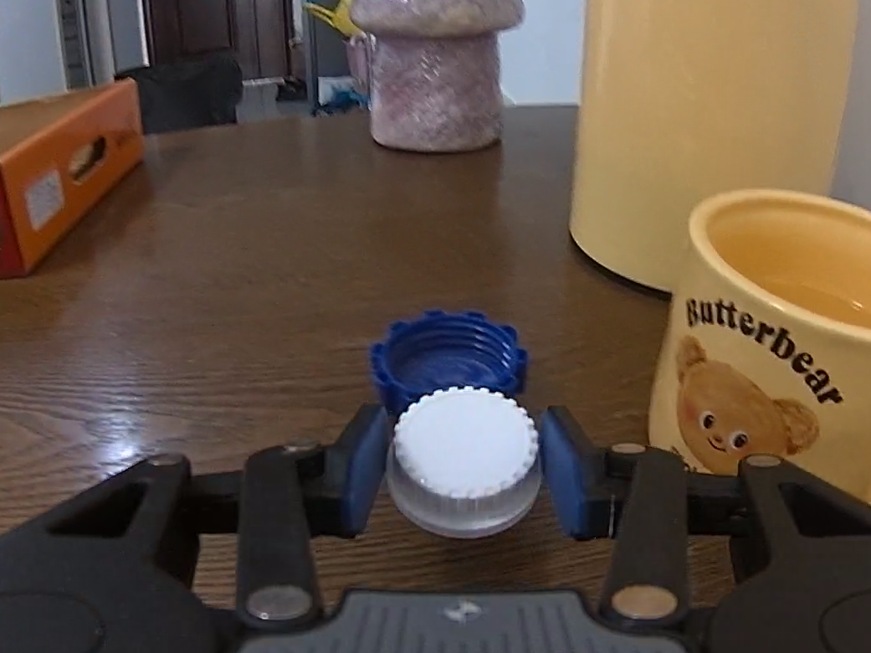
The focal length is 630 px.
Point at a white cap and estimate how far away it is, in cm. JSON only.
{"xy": [463, 465], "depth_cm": 13.0}
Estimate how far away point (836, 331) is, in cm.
12.8
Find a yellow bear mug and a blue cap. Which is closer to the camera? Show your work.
Yellow bear mug: pixel (822, 372), depth ≈ 13.3 cm
Blue cap: pixel (448, 360), depth ≈ 22.5 cm
Comparison: 13.3 < 22.5
Closer to the camera: yellow bear mug
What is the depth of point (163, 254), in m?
0.334
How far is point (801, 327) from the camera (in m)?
0.133
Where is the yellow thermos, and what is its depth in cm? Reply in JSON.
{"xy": [713, 4], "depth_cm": 22.6}
